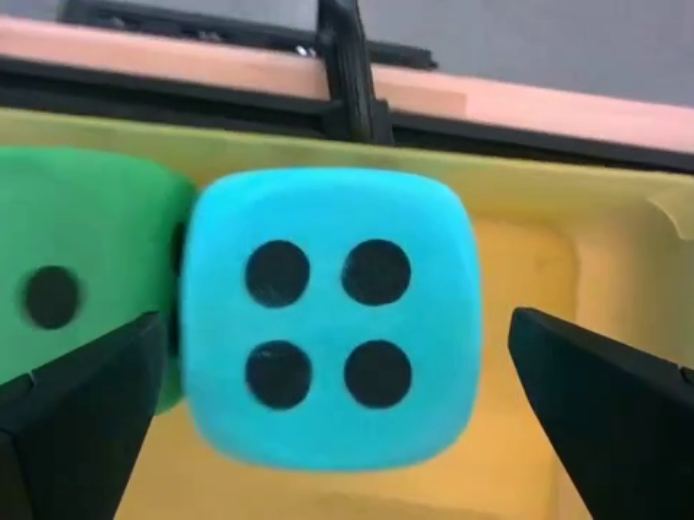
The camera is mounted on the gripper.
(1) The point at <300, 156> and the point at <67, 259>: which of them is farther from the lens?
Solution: The point at <300, 156>.
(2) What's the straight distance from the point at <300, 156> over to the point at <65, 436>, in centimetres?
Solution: 10.4 cm.
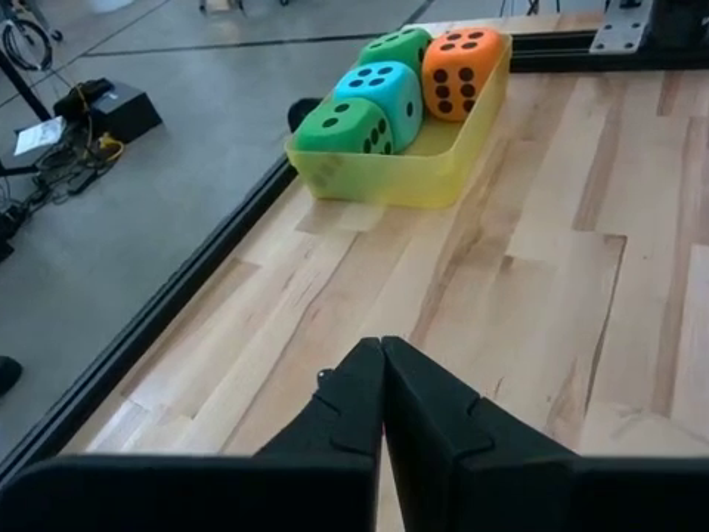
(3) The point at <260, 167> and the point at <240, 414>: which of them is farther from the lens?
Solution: The point at <260, 167>.
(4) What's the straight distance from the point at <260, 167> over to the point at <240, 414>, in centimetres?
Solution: 214.1 cm.
